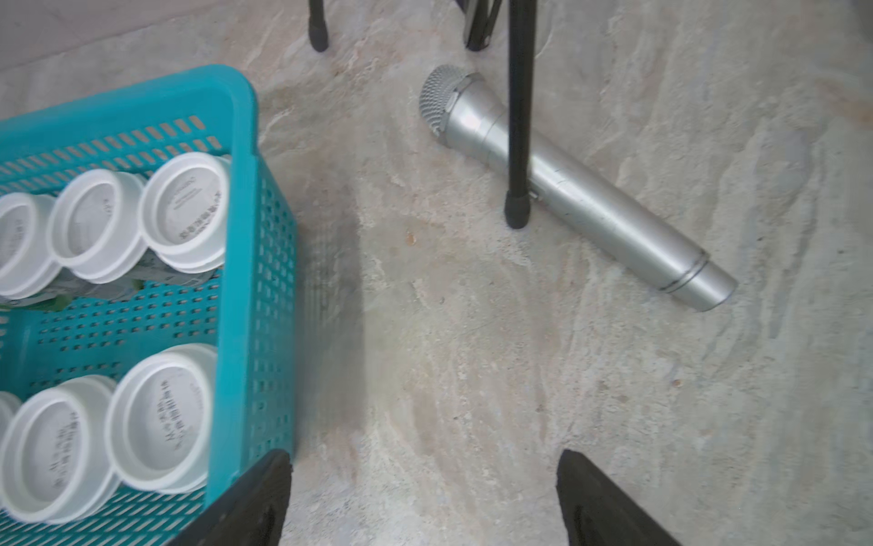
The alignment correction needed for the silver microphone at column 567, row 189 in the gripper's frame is 9.2 centimetres right and 5.2 centimetres up.
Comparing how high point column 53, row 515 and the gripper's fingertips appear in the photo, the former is lower.
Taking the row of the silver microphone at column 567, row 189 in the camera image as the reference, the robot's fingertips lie below it.
